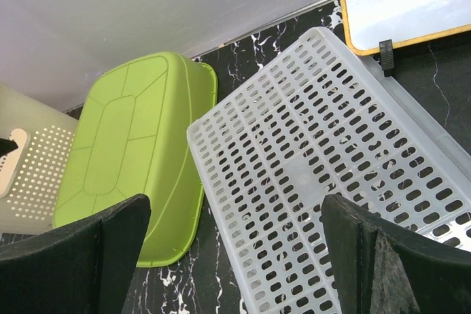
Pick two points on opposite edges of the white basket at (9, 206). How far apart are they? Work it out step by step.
Real size: about 25.1 cm
Edge pixels: (19, 94), (19, 233)
Size in pixels = 233 - 94 = 139 px
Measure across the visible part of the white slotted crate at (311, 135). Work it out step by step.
Real size: about 25.0 cm
Edge pixels: (215, 217), (448, 134)
Size in pixels = sqrt((448 - 215)^2 + (217 - 134)^2) = 247 px
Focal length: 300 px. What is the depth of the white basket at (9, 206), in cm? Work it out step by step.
Distance = focal length * real size / size in pixels = 300 * 25.1 / 139 = 54.2 cm
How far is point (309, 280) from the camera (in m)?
0.229
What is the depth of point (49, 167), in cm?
55.0
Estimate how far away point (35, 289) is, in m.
0.067
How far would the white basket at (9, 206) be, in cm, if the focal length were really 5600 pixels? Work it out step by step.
Distance = focal length * real size / size in pixels = 5600 * 25.1 / 139 = 1011.2 cm
